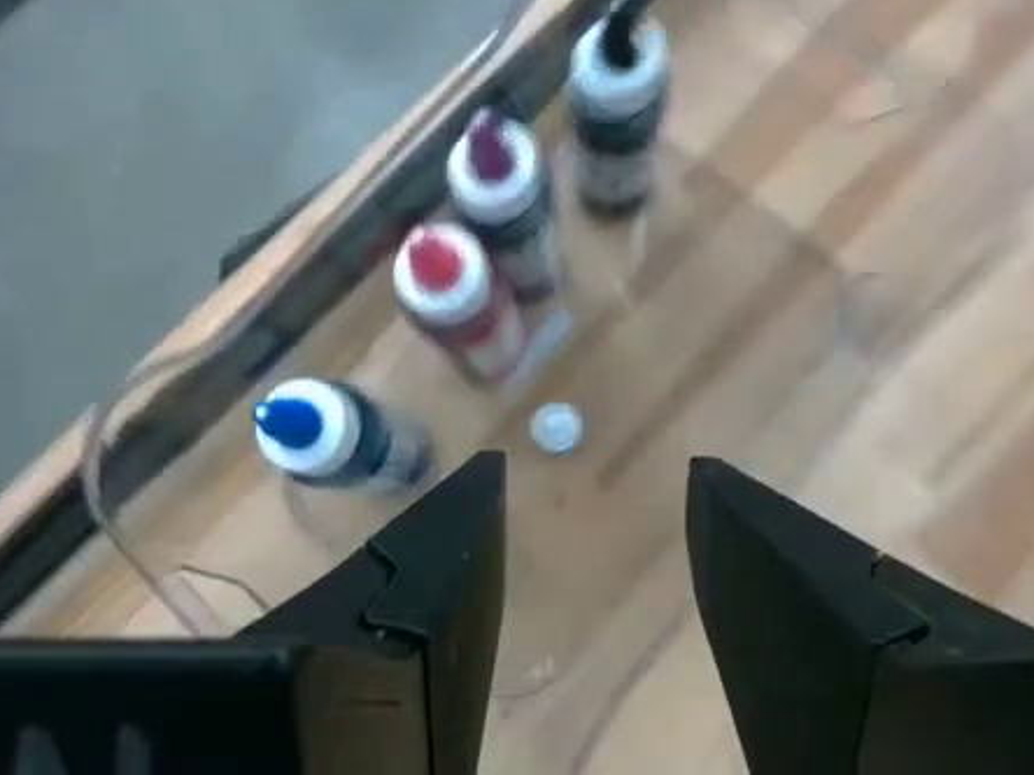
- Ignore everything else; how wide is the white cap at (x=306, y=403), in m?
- 0.031 metres
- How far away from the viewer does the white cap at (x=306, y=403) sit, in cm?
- 21.9 centimetres
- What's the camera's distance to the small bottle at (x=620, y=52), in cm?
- 24.3 centimetres
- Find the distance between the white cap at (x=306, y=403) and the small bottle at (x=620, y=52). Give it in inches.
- 5.8 inches
